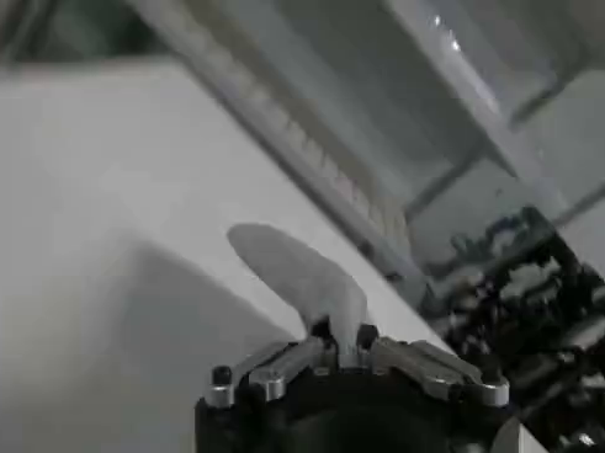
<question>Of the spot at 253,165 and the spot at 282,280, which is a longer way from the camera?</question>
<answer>the spot at 253,165</answer>
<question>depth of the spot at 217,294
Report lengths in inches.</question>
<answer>12.6 in</answer>
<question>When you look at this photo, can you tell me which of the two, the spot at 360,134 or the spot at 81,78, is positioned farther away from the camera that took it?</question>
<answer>the spot at 360,134</answer>
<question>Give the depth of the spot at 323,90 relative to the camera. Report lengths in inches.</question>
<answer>47.5 in</answer>
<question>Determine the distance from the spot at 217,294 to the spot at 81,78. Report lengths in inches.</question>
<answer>8.8 in</answer>
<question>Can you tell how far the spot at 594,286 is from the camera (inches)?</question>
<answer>46.7 in</answer>
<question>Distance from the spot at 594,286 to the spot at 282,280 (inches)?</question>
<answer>47.4 in</answer>
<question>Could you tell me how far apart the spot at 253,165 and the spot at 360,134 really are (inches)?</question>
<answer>31.6 in</answer>
